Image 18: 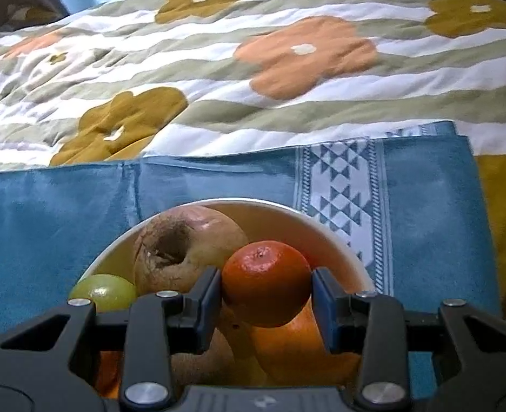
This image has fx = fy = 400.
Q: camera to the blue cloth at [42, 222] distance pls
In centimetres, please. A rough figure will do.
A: 36
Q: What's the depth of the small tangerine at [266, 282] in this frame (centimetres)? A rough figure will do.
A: 13
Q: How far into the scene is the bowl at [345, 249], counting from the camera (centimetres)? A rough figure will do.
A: 23
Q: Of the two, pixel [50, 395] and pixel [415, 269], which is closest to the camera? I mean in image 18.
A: pixel [50, 395]
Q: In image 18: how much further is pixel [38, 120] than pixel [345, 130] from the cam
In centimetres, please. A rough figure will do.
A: 26
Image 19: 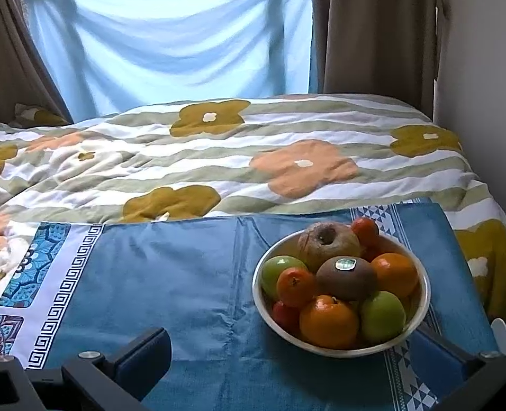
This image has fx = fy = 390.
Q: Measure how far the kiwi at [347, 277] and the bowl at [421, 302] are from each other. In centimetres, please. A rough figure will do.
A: 10
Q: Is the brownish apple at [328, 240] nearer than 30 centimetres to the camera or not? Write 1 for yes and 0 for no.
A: 0
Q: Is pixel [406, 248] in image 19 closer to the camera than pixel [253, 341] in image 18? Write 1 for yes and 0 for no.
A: 0
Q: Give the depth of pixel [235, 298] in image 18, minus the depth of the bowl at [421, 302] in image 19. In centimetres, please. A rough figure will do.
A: -26
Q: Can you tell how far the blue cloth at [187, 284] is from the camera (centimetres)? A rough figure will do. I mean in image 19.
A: 50
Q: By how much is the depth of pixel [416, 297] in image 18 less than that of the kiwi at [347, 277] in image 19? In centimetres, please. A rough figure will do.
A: 15
